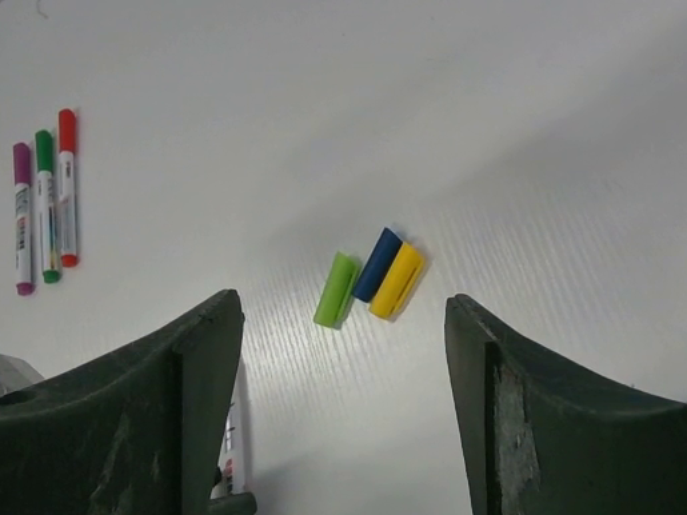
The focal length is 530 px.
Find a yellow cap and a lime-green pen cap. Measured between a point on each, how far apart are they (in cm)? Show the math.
Yellow cap: at (408, 264), depth: about 27.6 cm
Lime-green pen cap: at (334, 302), depth: about 29.0 cm
Difference across the image: about 4.5 cm
Depth difference = 29.0 - 27.6 = 1.4 cm
Straight-line distance = sqrt(difference across the image^2 + depth difference^2) = sqrt(4.5^2 + 1.4^2) = 4.7 cm
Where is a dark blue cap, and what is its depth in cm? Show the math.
Pixel: (387, 246)
Opposite edges: (359, 299), (394, 233)
Size in pixels = sqrt((394 - 359)^2 + (299 - 233)^2) = 75 px
Actual size: about 4.0 cm
Distance from the camera = focal length * actual size / size in pixels = 530 * 4.0 / 75 = 28.3 cm
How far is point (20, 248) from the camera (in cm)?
41.4
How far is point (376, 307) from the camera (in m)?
0.278
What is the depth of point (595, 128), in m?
0.264
